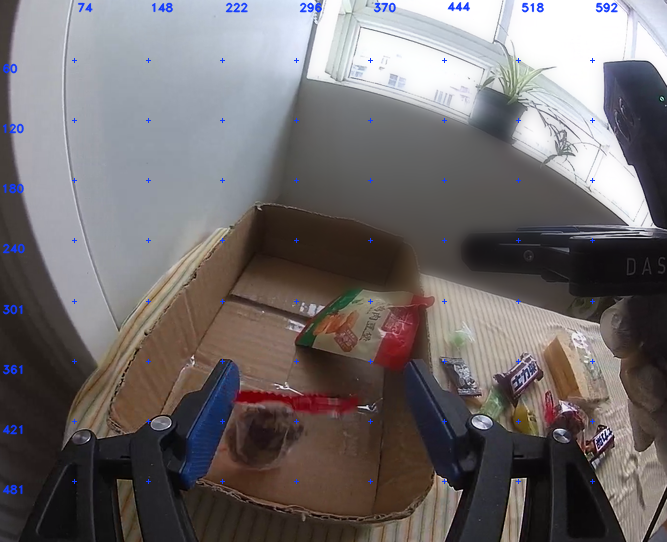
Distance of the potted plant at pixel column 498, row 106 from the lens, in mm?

572

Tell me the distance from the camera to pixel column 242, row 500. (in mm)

92

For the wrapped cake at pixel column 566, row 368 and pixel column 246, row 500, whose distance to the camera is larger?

wrapped cake at pixel column 566, row 368

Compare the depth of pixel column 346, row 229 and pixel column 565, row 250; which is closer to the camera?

pixel column 565, row 250

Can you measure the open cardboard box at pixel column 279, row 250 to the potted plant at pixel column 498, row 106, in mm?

662

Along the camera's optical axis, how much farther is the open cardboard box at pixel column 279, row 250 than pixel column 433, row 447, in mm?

252

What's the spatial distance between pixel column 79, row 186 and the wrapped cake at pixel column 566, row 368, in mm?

478

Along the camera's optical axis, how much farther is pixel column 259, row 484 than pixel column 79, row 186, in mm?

24

